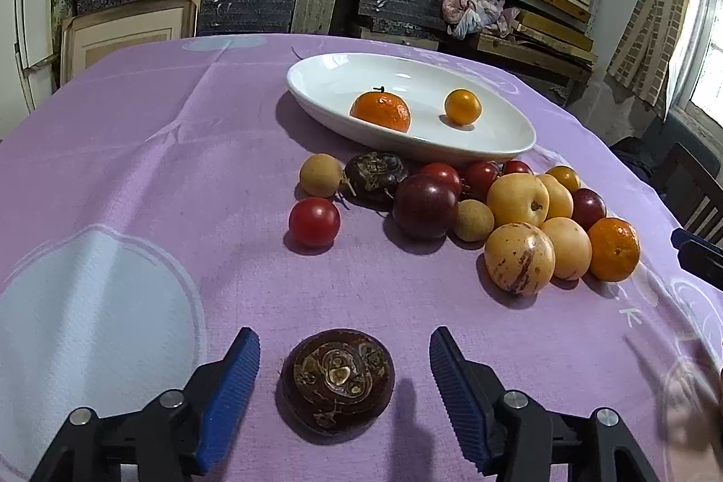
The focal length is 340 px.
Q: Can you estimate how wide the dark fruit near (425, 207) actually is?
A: 37 millimeters
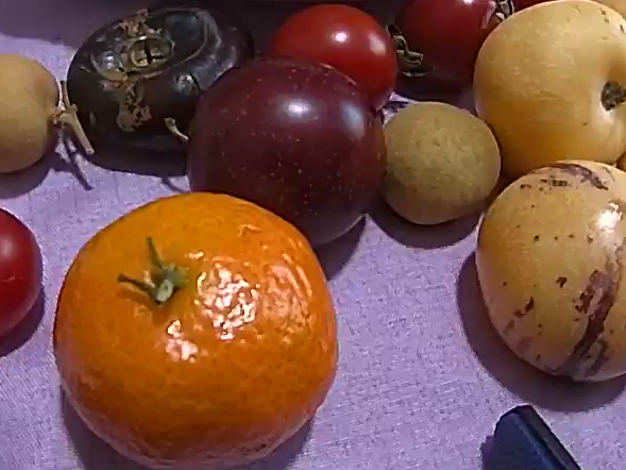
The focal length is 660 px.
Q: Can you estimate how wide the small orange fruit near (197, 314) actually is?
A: 42 millimeters
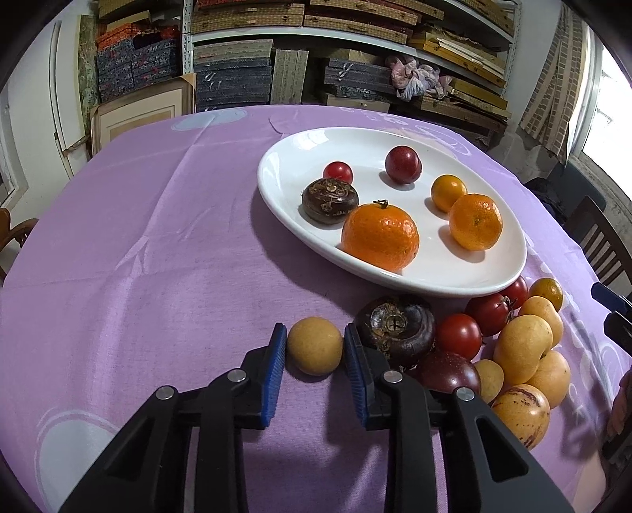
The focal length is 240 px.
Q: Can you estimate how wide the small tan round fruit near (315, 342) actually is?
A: 26 millimeters
